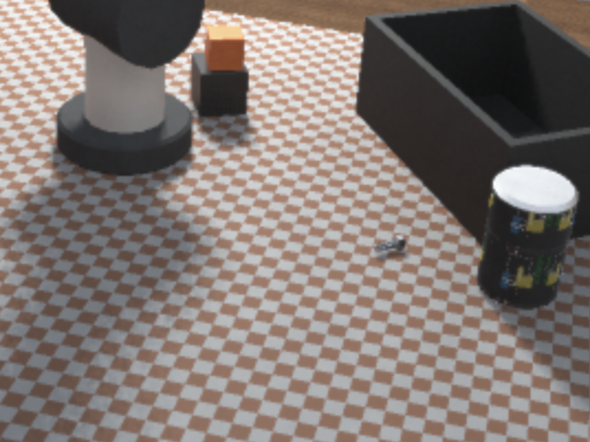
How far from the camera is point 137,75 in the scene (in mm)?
1176

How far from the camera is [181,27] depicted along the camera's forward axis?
116.0cm

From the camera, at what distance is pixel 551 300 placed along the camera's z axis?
41.92 inches

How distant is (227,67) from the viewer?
1.30 m

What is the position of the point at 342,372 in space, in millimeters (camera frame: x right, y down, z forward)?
(38, 122, 974)

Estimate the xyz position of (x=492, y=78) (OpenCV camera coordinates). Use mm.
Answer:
(234, -170, 1397)

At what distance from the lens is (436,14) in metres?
1.32

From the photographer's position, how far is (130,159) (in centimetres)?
119.1

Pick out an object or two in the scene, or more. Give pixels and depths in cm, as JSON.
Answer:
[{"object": "can", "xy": [527, 238], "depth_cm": 101.7}, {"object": "cube", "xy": [219, 89], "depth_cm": 130.5}, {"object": "block", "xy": [225, 47], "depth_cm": 128.4}]

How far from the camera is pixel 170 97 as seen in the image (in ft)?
4.20

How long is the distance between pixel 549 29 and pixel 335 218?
0.35 meters

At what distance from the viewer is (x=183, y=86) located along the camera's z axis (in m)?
1.38
